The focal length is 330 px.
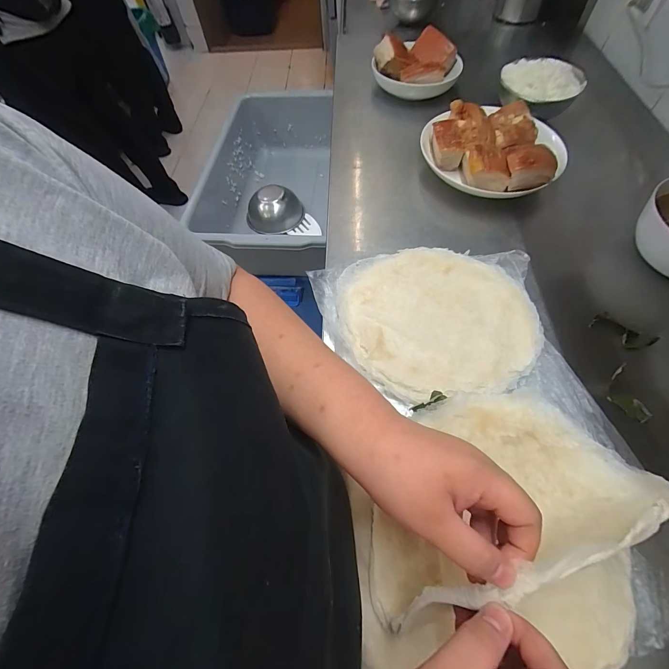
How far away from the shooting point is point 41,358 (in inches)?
5.03

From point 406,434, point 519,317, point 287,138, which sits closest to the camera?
point 406,434

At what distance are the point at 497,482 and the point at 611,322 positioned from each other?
407 millimetres

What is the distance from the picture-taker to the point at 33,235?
144 mm

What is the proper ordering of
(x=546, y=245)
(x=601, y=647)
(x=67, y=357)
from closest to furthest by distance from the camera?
(x=67, y=357) → (x=601, y=647) → (x=546, y=245)

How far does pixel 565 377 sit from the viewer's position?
0.407m

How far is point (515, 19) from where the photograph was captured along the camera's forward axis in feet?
3.300

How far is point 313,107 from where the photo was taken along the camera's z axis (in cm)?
99.5

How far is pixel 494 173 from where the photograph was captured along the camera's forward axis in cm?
53.8

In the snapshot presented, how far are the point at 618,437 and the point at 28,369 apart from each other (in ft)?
1.644

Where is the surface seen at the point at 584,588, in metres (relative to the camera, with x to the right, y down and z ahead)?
(0.224, 0.227, 0.291)

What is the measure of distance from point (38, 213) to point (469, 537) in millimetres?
275

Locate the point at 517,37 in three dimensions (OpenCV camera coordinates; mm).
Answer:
(562, -909, 972)

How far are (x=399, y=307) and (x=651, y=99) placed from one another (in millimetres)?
843

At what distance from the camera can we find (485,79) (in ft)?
3.378

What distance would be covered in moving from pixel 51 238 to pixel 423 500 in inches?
9.26

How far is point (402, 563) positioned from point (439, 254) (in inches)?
16.40

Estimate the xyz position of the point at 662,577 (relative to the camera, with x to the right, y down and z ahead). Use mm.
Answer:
(304, 225, 300)

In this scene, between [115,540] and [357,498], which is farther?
[357,498]

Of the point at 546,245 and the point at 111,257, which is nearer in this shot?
the point at 111,257

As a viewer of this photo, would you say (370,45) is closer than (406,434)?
No

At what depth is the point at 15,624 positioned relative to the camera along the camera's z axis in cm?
10.6

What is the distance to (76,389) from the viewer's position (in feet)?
0.437
